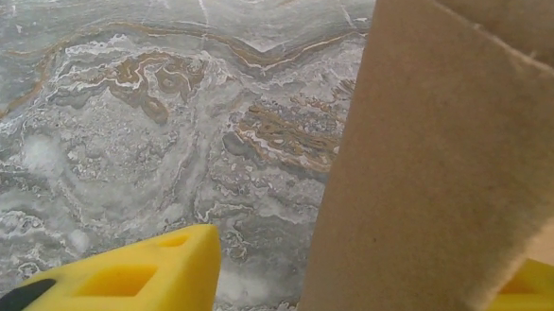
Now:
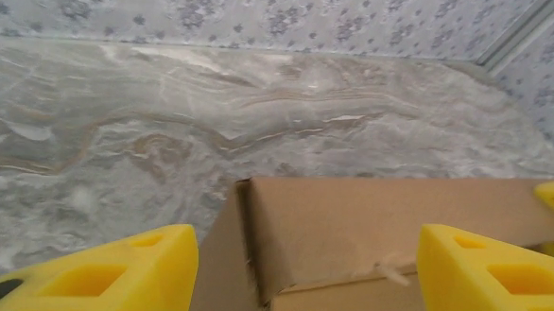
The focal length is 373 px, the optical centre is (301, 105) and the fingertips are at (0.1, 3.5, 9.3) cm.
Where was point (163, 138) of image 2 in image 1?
[162, 57]
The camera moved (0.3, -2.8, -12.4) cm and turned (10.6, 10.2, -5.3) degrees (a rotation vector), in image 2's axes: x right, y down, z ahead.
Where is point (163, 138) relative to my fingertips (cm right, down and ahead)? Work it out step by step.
In image 1: (162, 57)
Lens distortion: small
Without the rotation = (162, 57) rotated by (-10.6, -10.2, 5.3) degrees = (84, 108)
Shift in x = 84 - 163 = -79 px
Pixels from centre = 84 - 301 = -217 px
Depth = (focal length · move right - pixels from centre · move ahead) / shift = (373 · 0.3 - (-217) · (-12.4)) / (-79) = (111.9 - 2690.8) / (-79) = -2578.9 / (-79) = 32.6 cm
Right of the camera = (x - centre x) · depth / focal length = (163 - 301) · 32.6 / 373 = -12.1 cm
Down from the camera = (y - centre y) · depth / focal length = (138 - 105) · 32.6 / 373 = 2.9 cm
Offset = (right, down, depth) - fingertips = (-12.1, 2.9, 32.6) - (0.1, 3.5, 9.3) = (-12.2, -0.6, 23.3) cm
Would the fingertips close on that exact spot? no
